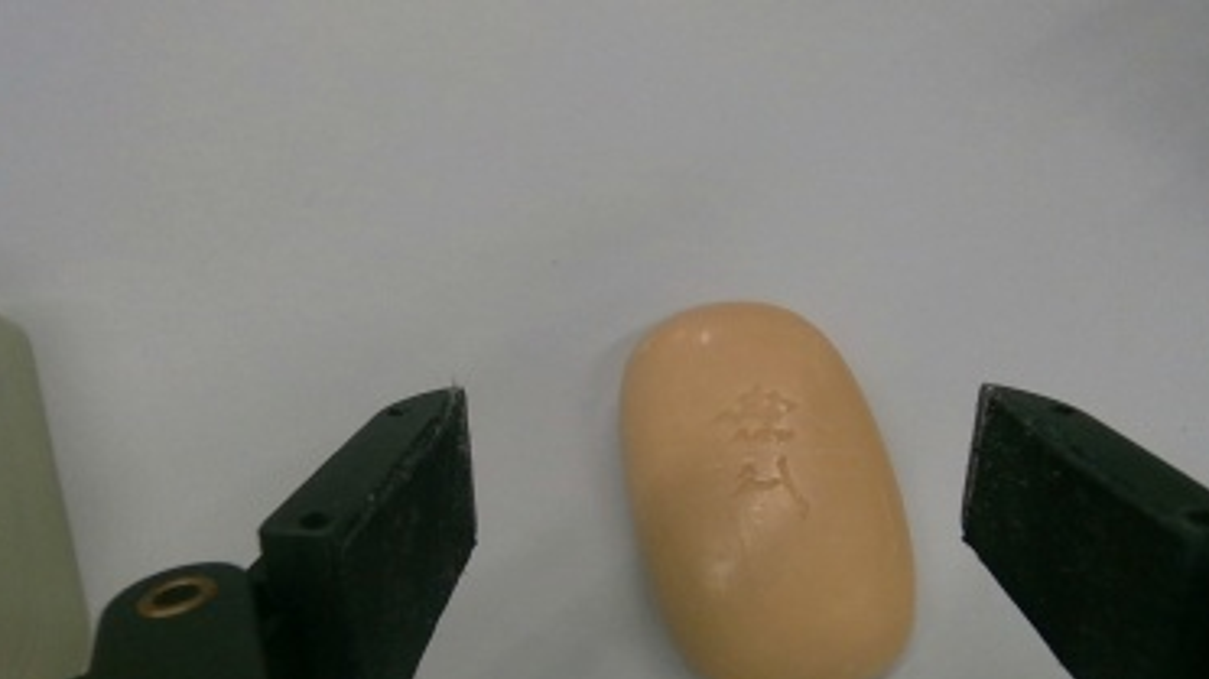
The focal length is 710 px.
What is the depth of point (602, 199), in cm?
21.6
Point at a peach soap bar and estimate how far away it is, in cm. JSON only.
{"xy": [768, 495], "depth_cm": 14.1}
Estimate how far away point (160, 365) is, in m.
0.186
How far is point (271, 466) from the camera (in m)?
0.172
